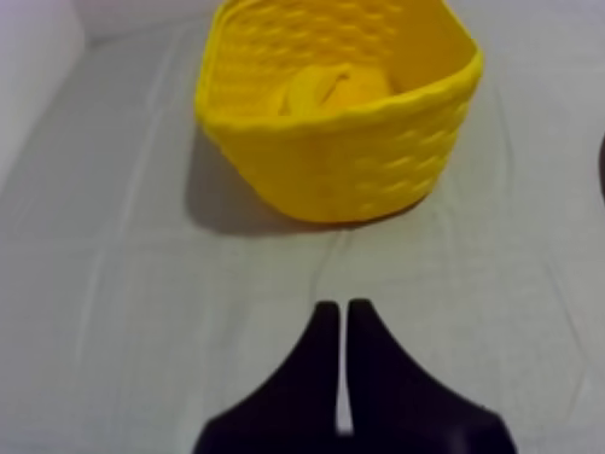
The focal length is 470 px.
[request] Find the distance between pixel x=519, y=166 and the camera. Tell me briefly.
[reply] It's 36.4 centimetres away.
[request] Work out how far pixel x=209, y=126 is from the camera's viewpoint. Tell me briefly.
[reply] About 28.8 centimetres.
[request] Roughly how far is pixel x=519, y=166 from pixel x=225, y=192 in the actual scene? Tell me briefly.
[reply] The distance is about 25.6 centimetres.
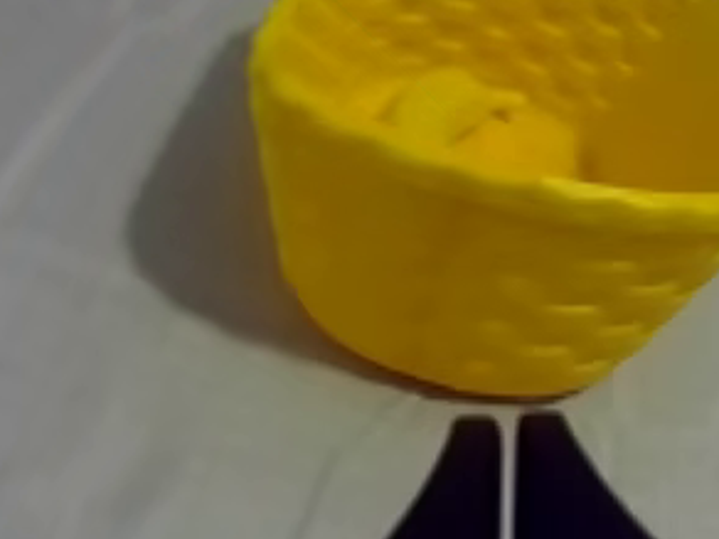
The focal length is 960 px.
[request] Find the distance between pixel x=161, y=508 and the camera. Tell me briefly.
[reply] It's 30.9 centimetres away.
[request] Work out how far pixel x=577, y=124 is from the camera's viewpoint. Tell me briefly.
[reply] About 48.8 centimetres.
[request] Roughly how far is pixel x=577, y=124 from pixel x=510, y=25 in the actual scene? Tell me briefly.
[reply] The distance is about 6.3 centimetres.
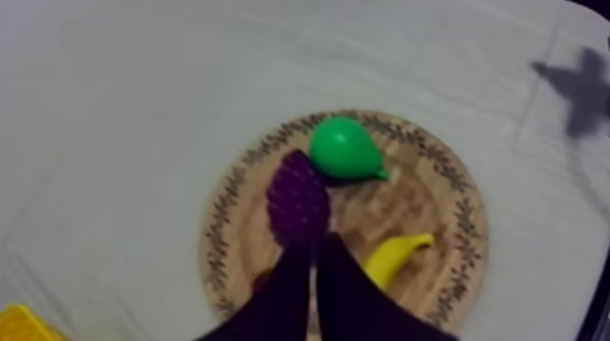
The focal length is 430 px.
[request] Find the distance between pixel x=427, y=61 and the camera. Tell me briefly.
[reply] It's 58.0 centimetres away.
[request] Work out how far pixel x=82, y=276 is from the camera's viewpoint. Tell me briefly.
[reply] About 51.9 centimetres.
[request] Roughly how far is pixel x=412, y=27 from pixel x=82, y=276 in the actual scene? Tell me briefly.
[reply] The distance is about 60.5 centimetres.
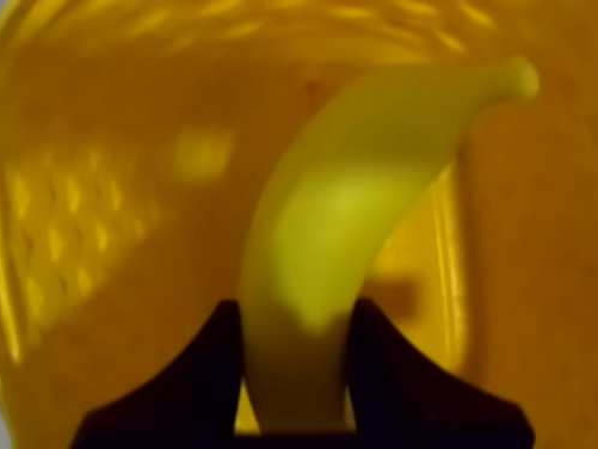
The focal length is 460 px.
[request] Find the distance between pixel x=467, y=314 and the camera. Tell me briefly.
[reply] It's 19.1 centimetres away.
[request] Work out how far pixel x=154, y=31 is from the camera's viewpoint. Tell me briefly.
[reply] About 14.4 centimetres.
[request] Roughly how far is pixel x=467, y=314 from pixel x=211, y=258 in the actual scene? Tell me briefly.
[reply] The distance is about 11.3 centimetres.
